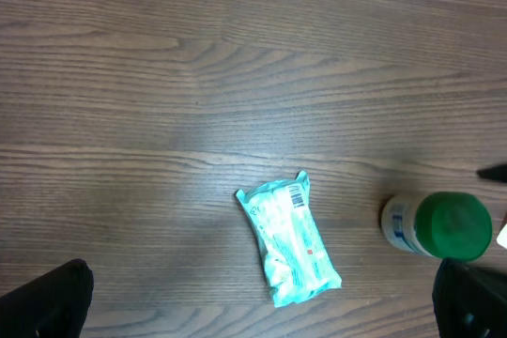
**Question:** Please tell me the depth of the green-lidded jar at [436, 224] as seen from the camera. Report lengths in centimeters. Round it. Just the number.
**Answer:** 28

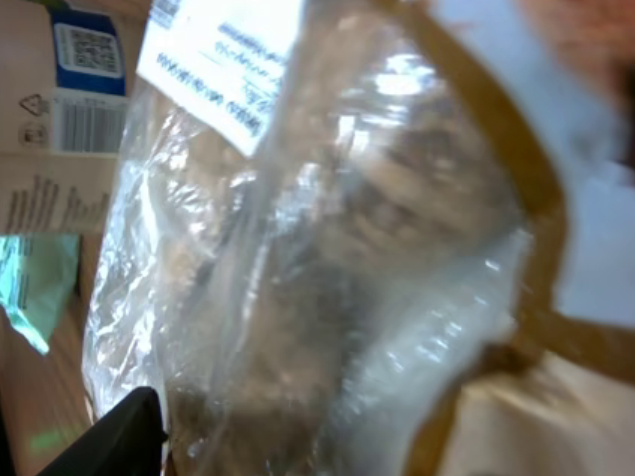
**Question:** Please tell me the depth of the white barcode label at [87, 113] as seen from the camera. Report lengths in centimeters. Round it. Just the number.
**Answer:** 12

